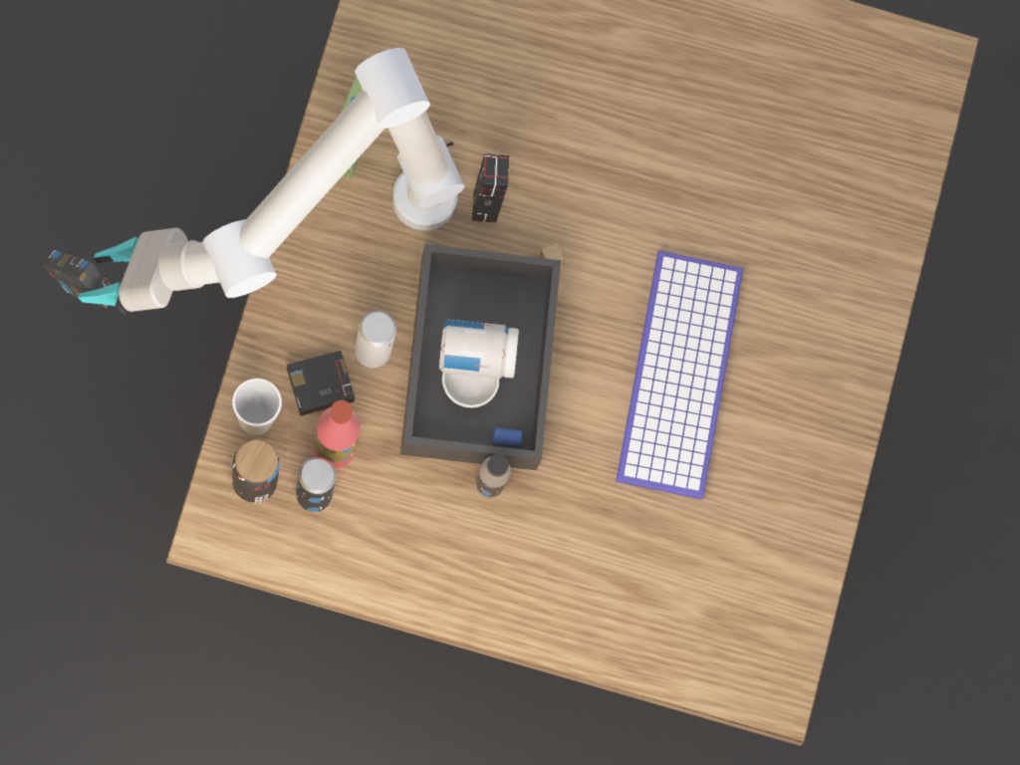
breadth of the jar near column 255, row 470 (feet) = 0.2
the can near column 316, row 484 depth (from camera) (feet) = 14.5
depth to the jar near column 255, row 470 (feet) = 14.4
